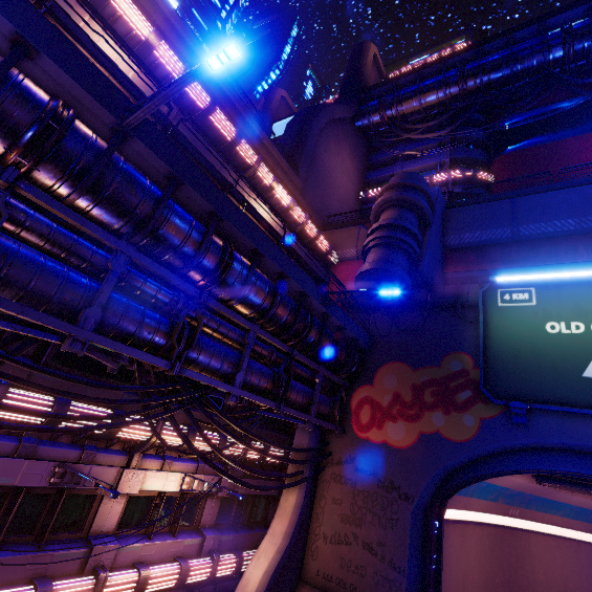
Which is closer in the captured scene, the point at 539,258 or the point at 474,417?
the point at 474,417

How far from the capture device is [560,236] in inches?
689

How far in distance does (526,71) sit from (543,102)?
15.4 ft

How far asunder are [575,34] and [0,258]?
40.3 m

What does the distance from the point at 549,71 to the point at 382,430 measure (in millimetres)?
33640

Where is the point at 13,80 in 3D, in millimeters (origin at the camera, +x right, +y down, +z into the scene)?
(-5137, -3936, 6171)

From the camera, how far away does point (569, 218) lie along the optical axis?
56.1 ft

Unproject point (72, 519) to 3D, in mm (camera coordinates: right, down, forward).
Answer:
(-7318, 7324, 11450)

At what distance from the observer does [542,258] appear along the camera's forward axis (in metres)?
17.5

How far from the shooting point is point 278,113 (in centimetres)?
5096

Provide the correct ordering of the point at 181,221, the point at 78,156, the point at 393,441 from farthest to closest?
1. the point at 393,441
2. the point at 181,221
3. the point at 78,156

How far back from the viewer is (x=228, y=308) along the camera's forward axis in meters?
11.6

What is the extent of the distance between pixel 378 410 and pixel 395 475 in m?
2.85

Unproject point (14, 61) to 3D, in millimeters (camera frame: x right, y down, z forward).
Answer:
(-4987, -4170, 6004)

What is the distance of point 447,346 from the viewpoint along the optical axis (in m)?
16.2

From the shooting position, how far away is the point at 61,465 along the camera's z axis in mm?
10432

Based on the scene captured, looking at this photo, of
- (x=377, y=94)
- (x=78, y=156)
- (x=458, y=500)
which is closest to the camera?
(x=78, y=156)

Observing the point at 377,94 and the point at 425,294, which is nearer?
the point at 425,294

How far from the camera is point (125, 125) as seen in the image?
7.45 metres

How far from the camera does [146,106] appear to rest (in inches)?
277

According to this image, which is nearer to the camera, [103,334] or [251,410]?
[103,334]

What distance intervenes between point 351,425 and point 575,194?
17162 mm

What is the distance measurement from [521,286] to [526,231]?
5.26 m
